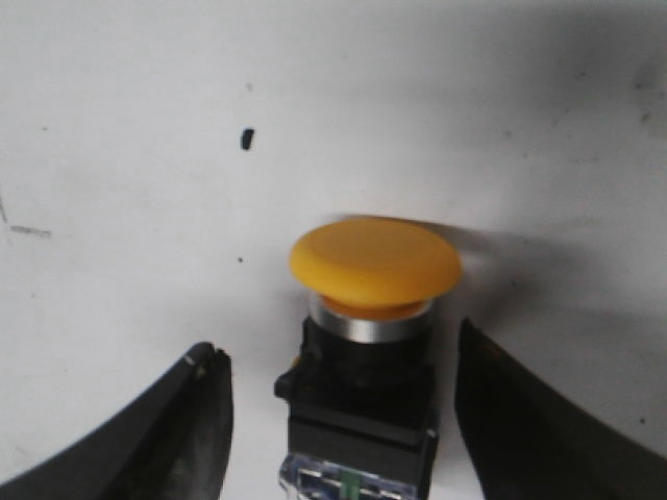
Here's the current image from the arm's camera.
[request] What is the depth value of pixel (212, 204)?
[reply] The camera is 14.7cm from pixel (212, 204).
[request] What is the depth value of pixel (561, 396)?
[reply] The camera is 8.6cm from pixel (561, 396).
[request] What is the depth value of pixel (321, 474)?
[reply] The camera is 12.7cm from pixel (321, 474).
